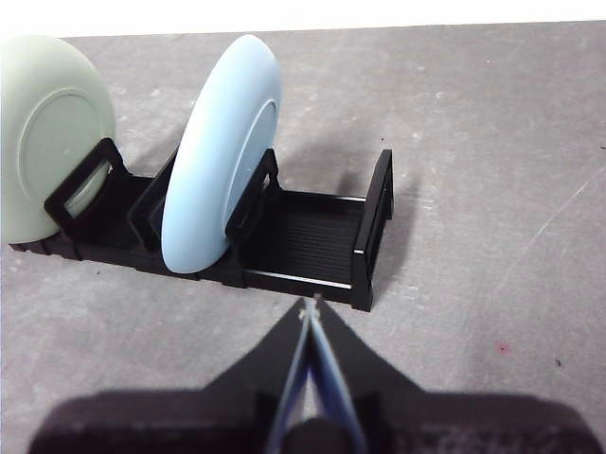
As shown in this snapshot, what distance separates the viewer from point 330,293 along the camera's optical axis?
0.362 m

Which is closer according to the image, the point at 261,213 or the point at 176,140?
the point at 261,213

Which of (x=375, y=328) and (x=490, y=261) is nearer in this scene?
(x=375, y=328)

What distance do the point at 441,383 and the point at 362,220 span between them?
0.428 ft

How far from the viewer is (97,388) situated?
346mm

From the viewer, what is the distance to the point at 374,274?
14.97 inches

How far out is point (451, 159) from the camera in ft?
1.517

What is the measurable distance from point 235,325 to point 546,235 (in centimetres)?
28.3

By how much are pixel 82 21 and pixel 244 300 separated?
77.2 centimetres

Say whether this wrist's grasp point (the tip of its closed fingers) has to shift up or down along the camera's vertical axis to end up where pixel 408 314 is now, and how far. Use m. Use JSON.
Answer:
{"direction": "down", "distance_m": 0.047}

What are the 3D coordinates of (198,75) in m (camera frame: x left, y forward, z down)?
(0.179, 0.684, -0.241)

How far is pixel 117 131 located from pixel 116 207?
0.177 meters

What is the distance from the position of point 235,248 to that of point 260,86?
0.438ft

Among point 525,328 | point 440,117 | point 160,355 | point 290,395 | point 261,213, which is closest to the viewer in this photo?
point 290,395

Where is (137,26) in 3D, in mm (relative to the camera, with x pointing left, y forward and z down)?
(332, 825, -385)

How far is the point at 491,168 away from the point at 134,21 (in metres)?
0.725

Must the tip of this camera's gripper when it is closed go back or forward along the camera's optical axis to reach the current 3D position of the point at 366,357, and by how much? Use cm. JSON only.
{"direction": "back", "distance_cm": 4.2}

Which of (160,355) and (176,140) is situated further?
(176,140)

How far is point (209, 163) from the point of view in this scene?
0.267 meters

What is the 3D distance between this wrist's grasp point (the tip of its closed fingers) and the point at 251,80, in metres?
0.200

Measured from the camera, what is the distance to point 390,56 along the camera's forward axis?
2.063 feet

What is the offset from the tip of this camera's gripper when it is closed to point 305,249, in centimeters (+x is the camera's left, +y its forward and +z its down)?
(0.5, 27.1, -0.4)

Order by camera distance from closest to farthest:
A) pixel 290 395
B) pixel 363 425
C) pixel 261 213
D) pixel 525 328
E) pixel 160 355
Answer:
pixel 363 425, pixel 290 395, pixel 525 328, pixel 160 355, pixel 261 213

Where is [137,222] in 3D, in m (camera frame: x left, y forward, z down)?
(0.151, 0.373, -0.003)

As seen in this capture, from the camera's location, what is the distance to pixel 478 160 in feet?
1.489

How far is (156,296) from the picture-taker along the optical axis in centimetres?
40.0

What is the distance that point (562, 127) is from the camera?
467mm
